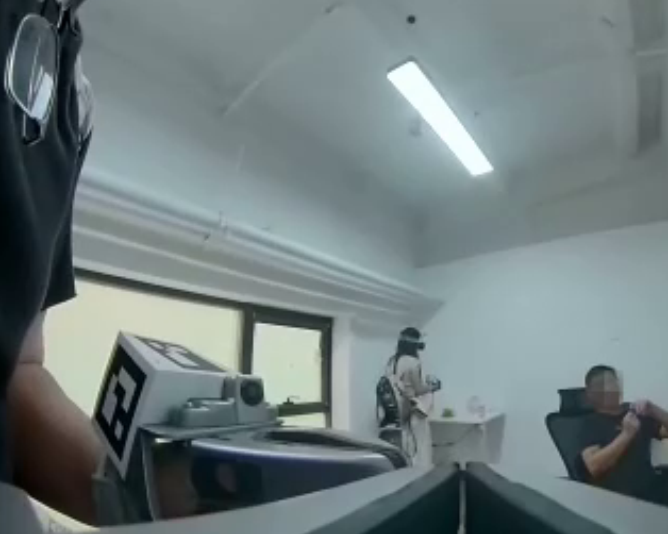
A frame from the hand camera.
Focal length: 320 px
which is deeper pixel (556, 35) or pixel (430, 279)
=> pixel (430, 279)
How far back from the lens is pixel (566, 286) (feet)? Number only.
=> 8.0
Could you tell me how far apart pixel (556, 35) and pixel (515, 384) really are (feet)? Number only.
=> 9.9
